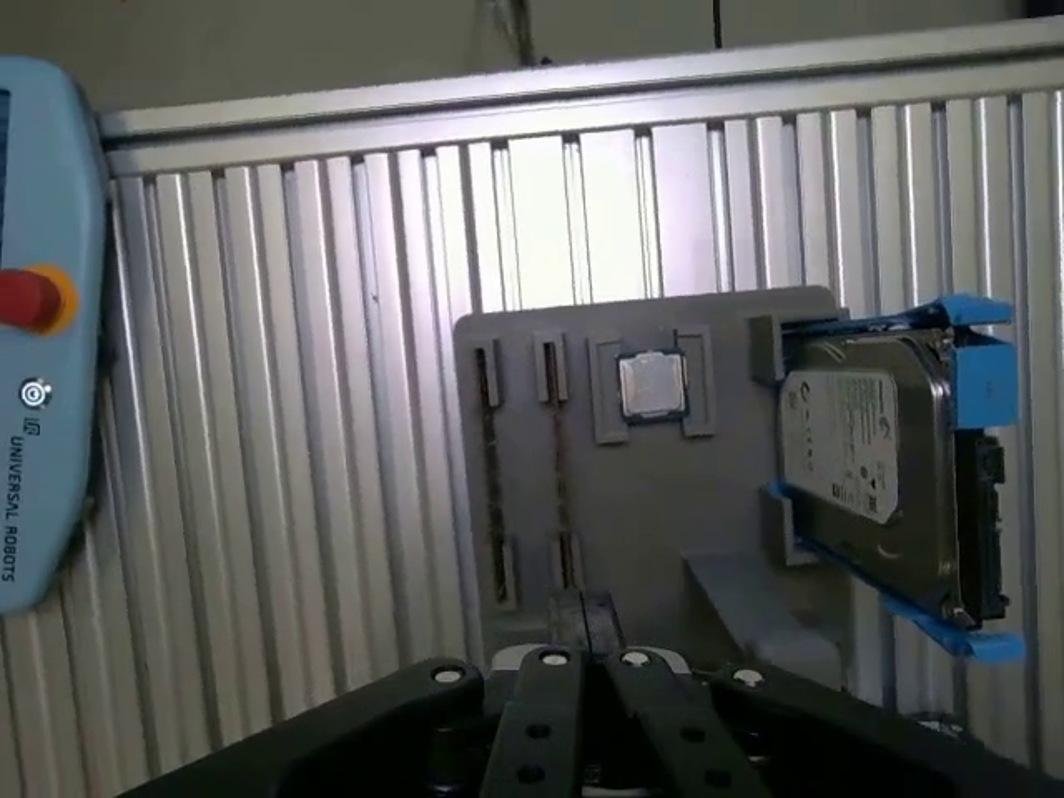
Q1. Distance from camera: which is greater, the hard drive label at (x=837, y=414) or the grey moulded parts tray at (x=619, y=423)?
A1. the grey moulded parts tray

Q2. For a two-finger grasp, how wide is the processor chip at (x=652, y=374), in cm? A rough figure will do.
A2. 3 cm

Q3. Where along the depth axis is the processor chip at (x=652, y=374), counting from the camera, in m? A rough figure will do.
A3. 0.34 m.

